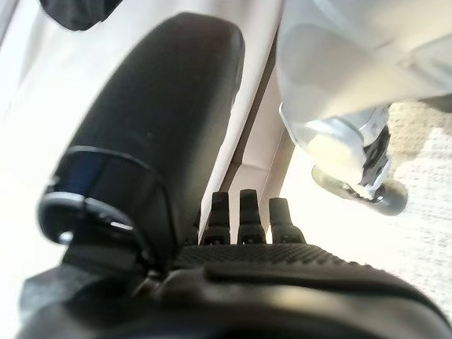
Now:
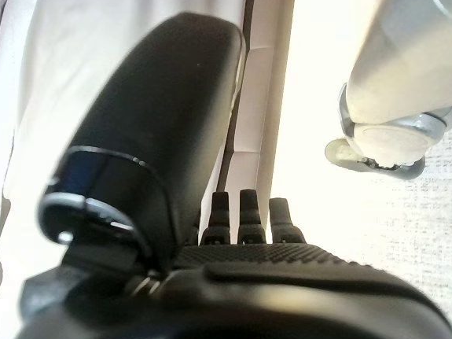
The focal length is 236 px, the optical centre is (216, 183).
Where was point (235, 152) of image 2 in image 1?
[243, 164]
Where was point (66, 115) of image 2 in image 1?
[67, 90]
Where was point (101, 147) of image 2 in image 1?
on the gripper
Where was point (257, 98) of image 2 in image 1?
[278, 110]
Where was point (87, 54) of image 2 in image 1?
[102, 28]
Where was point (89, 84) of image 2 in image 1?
[97, 61]
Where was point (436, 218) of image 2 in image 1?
[448, 277]
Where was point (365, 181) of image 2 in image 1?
[378, 220]
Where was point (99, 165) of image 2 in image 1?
on the gripper
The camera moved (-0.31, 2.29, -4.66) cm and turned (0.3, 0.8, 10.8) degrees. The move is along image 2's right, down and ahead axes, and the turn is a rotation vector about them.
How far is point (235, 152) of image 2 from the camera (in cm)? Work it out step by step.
Match in image 1: (243, 164)
Lens distortion: small
Corrected for the turn = (243, 164) rotated by (-0.3, -0.8, -10.8) degrees = (236, 161)
Parallax in y = 161 - 152 = 9 px, too small to triangulate
Estimated depth ≈ 50.1 cm
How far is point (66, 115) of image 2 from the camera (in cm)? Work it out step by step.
Match in image 1: (67, 90)
Lens distortion: small
Corrected for the turn = (67, 90) rotated by (-0.3, -0.8, -10.8) degrees = (48, 121)
Parallax in x = 48 - 66 = -18 px
Pixels from centre = 48 - 216 = -168 px
Depth = (focal length · move right - pixels from centre · move ahead) / parallax = (236 · (-0.31) - (-168) · (-4.66)) / (-18) = (-73.16 - 782.88) / (-18) = -856.04 / (-18) = 47.6 cm
